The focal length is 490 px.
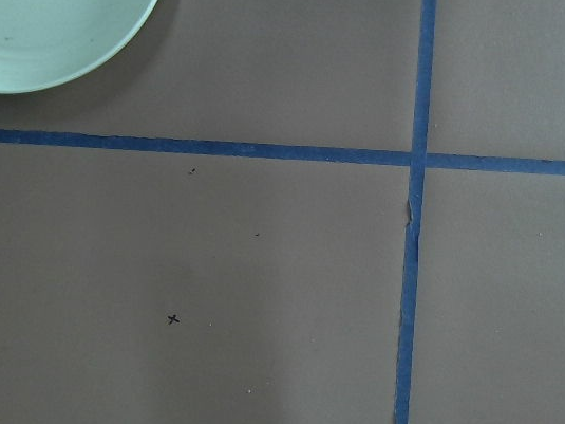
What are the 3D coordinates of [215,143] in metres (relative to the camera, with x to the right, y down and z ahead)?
(-0.048, -0.049, 0.350)

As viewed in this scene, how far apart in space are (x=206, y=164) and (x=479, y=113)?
0.645ft

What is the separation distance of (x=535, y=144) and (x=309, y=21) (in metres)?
0.181

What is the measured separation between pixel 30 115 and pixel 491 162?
1.091 feet

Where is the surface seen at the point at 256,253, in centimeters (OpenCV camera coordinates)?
(-1.9, 2.9, 35.0)

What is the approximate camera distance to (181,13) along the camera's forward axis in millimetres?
348

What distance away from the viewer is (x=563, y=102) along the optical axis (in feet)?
1.112

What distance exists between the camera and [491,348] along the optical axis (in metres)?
0.344

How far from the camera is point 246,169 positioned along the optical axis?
13.74 inches

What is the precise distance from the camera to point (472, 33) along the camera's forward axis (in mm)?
341

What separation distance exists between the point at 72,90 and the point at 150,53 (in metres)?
0.063

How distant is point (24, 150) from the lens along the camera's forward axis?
0.355m

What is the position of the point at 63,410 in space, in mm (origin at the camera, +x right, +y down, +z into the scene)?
(-160, 145, 358)

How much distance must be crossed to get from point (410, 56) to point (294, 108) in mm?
89

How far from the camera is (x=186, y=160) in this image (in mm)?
351

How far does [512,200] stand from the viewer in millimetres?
342

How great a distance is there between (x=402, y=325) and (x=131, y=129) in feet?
0.784

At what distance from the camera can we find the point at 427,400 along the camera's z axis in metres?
0.347
